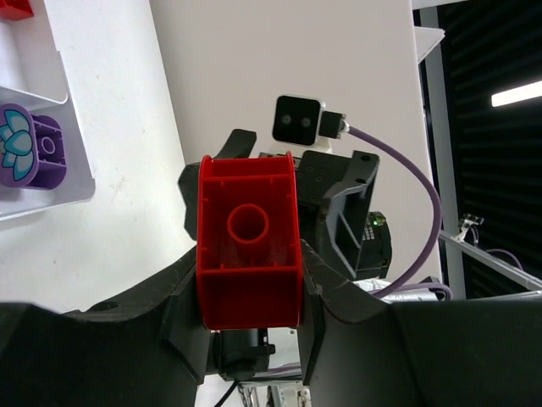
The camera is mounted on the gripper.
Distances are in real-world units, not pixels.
1. How far is the spot at (514, 20) away from the spot at (70, 128)?
3.74 meters
2. Do you think the spot at (514, 20) or the spot at (196, 53) is closer to the camera?
the spot at (196, 53)
3. I need to know which of the spot at (70, 128) and the spot at (248, 17) is farther from the camera.
the spot at (248, 17)
4. Camera-to-spot at (133, 305) range?
0.07 meters
